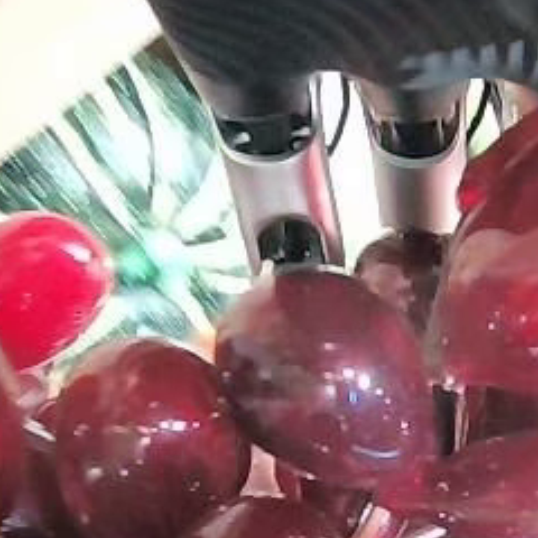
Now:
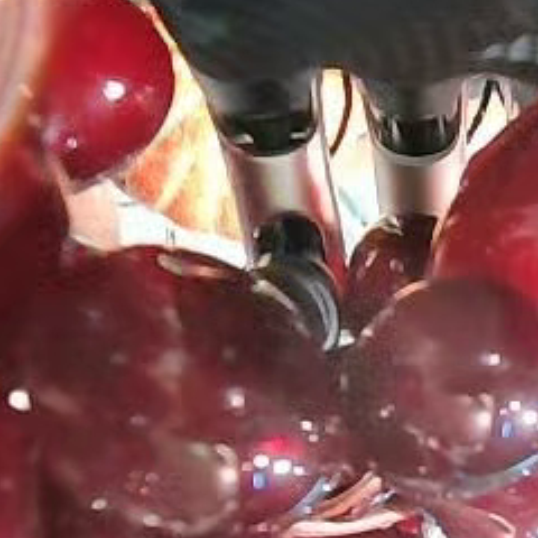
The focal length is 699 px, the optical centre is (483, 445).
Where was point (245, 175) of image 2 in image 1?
on the gripper
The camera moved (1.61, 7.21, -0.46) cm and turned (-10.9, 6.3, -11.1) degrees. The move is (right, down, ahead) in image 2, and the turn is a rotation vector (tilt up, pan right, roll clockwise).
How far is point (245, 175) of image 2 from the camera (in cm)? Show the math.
Match in image 1: it moves with the camera, so can't triangulate
Estimated depth ≈ 11.7 cm
